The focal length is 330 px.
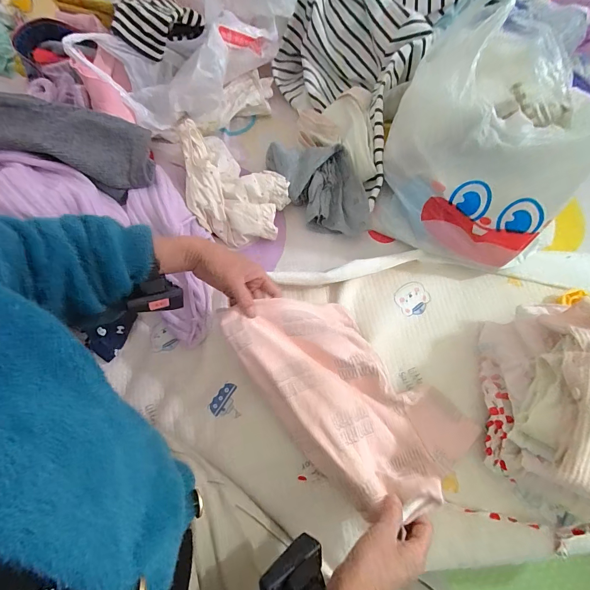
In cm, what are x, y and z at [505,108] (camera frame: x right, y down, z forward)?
(26.9, -23.9, 41.7)

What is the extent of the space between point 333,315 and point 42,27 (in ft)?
2.281

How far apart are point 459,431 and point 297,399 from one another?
23.3 centimetres

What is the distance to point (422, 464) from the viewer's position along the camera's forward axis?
1.468 feet

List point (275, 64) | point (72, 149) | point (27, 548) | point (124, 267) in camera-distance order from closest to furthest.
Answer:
point (27, 548), point (124, 267), point (72, 149), point (275, 64)

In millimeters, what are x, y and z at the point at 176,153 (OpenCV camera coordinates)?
(-242, -289, 663)

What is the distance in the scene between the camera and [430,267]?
1.758 feet

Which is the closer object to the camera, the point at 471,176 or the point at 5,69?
the point at 471,176

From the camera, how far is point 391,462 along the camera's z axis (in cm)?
44.6

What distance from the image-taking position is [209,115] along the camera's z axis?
62.2 centimetres

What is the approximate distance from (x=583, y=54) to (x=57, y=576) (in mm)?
924

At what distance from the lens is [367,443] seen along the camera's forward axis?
0.427 metres

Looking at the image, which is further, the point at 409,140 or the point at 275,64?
the point at 275,64

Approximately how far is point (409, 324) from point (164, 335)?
39.1 centimetres

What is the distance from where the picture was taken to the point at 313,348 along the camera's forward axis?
17.46 inches

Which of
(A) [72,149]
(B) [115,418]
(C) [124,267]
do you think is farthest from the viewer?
(A) [72,149]

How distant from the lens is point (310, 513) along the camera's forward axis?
0.454m

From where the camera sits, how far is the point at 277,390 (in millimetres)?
416

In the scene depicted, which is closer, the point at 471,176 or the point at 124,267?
the point at 124,267

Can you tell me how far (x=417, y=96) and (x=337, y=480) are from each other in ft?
1.831

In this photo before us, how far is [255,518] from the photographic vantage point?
43.4 centimetres

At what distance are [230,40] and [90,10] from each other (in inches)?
9.05

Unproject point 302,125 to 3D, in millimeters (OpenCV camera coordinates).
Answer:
(14, -316, 605)
